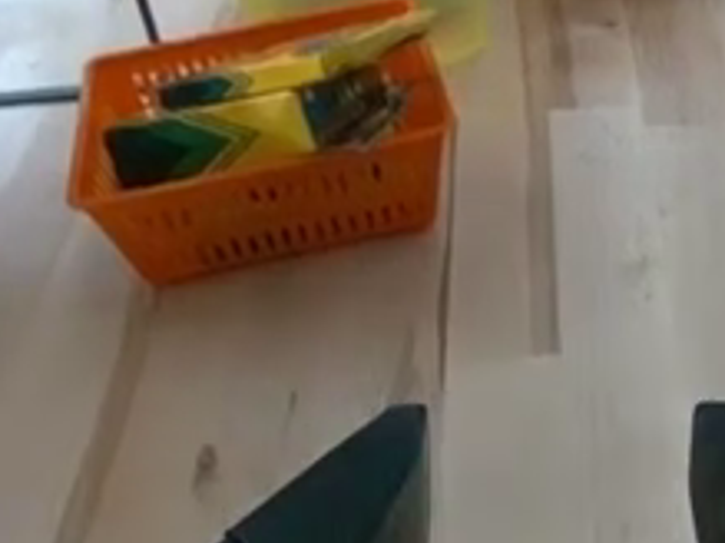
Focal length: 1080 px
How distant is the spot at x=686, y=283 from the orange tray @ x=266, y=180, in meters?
0.170
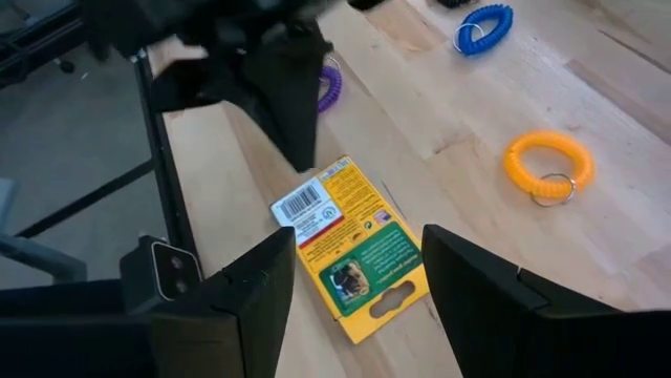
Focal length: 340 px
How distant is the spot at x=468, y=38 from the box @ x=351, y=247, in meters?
0.202
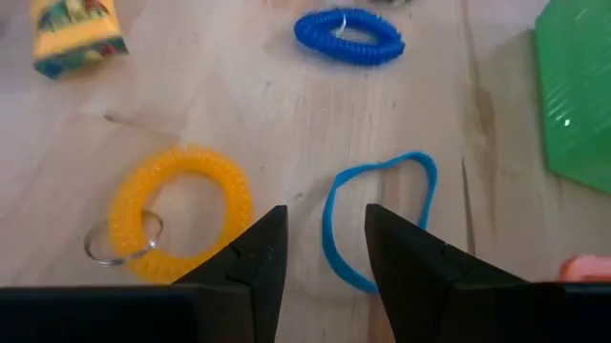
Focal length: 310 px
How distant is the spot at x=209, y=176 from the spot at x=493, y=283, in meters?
0.101
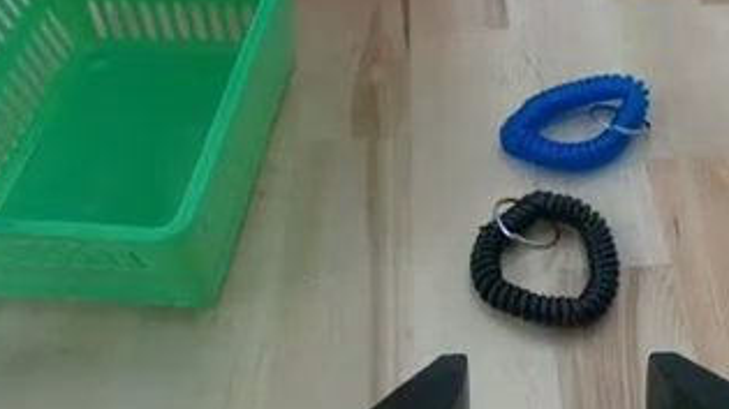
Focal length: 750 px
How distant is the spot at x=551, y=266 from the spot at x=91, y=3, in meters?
0.213
